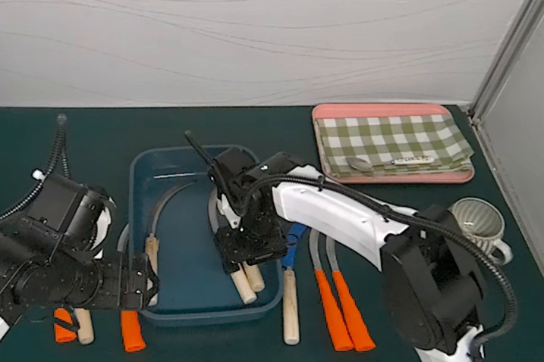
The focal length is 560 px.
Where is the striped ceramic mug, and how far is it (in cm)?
(481, 221), 102.5 cm
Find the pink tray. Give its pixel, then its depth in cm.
(322, 111), 124.0 cm
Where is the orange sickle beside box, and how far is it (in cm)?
(133, 335), 89.4 cm
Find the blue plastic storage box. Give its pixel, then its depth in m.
(171, 202), 1.079 m
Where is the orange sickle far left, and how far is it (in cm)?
(63, 332), 89.1 cm
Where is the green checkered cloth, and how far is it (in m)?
(370, 146), 1.168 m
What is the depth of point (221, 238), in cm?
87.1
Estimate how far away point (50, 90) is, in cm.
121.6
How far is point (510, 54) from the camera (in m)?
1.135
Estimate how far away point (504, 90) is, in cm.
119.9
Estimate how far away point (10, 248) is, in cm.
48.7
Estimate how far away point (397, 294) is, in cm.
56.3
